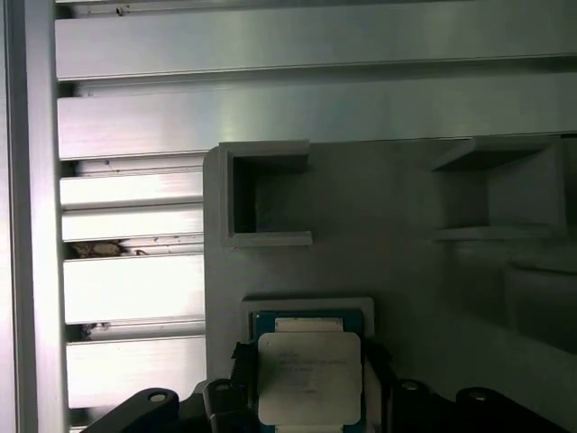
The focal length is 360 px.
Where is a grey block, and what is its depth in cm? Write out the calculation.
Pixel: (542, 297)
Endpoints: (540, 271), (540, 341)
Size in the image = 341 − 271 = 70 px
Physical size ≈ 3.0 cm
Distance = focal length × physical size / size in the image = 360 × 3.0 / 70 = 15.4 cm
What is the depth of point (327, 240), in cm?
16.7
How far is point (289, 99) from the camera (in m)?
0.17
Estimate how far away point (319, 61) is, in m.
0.18
